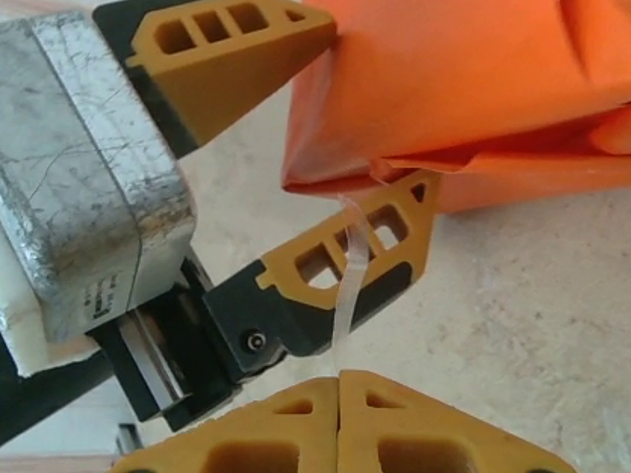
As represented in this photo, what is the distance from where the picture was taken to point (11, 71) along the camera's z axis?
83 millimetres

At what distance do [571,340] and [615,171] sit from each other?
0.071m

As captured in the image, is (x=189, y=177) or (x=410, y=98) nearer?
(x=410, y=98)

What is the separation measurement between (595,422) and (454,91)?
0.108m

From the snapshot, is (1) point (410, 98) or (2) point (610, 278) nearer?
(1) point (410, 98)

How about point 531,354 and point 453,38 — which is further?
point 531,354

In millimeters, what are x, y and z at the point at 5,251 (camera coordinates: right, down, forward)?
(-41, 2, 81)

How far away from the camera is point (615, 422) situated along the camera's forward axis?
162 millimetres

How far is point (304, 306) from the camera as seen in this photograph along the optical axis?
5.58 inches

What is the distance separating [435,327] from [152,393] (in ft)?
0.417

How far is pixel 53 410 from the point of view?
166 millimetres

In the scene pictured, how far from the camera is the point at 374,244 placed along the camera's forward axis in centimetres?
15.2

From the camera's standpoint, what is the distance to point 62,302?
0.289 ft

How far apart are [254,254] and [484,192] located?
259 mm

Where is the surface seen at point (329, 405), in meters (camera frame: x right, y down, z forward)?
(0.002, 0.022, 0.081)

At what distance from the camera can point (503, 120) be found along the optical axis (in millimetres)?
107

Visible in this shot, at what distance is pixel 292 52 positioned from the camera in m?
0.179

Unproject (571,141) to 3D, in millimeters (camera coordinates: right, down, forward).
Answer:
(51, -19, 116)

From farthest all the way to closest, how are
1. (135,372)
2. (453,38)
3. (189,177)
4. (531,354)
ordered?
(189,177), (531,354), (135,372), (453,38)

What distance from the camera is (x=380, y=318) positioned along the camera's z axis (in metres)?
0.269

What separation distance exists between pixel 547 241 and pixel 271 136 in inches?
10.52

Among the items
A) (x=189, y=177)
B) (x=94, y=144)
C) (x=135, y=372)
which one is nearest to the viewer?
(x=94, y=144)
